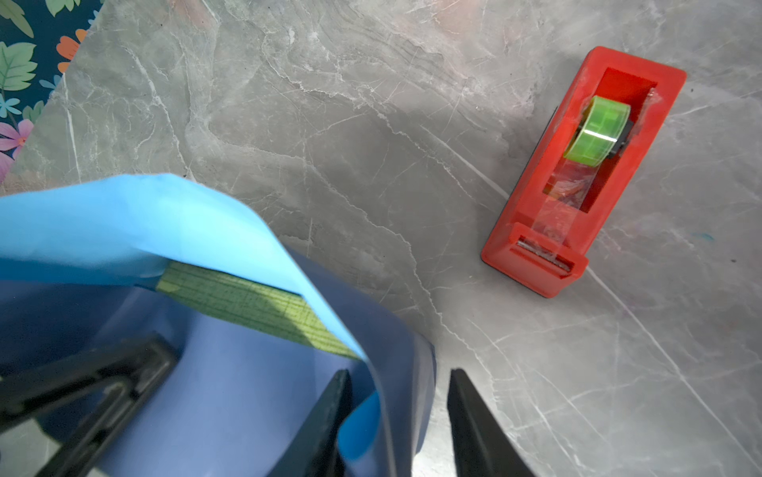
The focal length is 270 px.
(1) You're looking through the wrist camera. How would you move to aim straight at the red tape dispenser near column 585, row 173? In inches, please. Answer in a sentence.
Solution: Shift it 4.8 inches to the right and 1.6 inches up.
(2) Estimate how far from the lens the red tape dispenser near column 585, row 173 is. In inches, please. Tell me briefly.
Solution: 6.7 inches.
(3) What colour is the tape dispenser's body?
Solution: The tape dispenser's body is red.
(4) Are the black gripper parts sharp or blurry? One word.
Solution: Blurry
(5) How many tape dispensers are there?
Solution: There is one tape dispenser.
